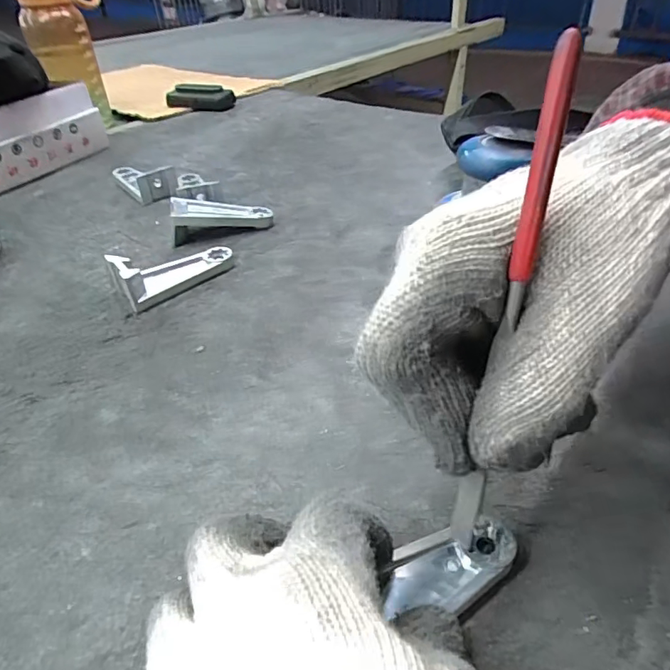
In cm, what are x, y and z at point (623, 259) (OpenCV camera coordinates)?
(9.0, -2.4, 15.9)

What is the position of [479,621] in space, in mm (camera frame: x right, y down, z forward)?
(57, 114, 202)

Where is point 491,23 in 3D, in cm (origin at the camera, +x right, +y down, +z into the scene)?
(50.5, -100.9, 164.2)

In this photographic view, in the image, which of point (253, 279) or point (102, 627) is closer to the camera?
point (102, 627)

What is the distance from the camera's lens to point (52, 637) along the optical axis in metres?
0.203

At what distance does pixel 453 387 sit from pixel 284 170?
0.508 m

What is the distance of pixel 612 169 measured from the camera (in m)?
0.173

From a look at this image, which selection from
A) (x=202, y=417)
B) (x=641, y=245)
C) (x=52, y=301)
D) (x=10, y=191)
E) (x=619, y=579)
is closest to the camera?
(x=641, y=245)

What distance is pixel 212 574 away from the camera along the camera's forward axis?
6.39 inches

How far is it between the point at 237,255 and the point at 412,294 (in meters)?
0.312

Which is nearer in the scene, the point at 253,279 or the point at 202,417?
the point at 202,417

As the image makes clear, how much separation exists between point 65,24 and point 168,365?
2.179 ft

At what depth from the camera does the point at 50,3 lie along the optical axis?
716 millimetres

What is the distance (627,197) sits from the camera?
16.6 centimetres

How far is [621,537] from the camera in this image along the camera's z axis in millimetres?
228

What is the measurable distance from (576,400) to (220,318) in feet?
0.903

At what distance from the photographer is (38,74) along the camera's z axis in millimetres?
572

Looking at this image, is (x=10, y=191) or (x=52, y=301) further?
(x=10, y=191)

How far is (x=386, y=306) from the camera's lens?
0.541 ft

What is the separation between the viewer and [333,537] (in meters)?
0.157

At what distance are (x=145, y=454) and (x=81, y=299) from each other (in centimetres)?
18.4

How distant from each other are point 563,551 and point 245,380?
0.196 m

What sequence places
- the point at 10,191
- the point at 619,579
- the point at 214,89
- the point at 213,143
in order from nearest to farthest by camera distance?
the point at 619,579, the point at 10,191, the point at 213,143, the point at 214,89
